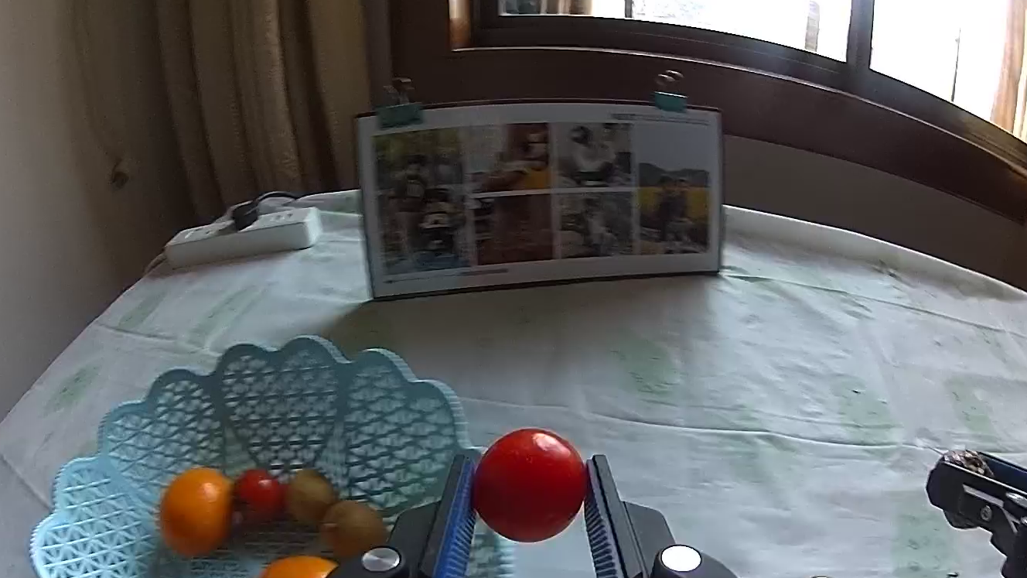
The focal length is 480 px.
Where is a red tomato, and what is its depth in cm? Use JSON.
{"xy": [529, 488], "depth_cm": 10.8}
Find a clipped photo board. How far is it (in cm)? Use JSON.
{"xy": [490, 195], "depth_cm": 34.0}
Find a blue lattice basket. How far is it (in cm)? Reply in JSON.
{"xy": [378, 429], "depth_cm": 21.0}
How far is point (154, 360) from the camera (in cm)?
29.4
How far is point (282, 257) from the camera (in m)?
0.421
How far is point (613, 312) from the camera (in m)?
0.339
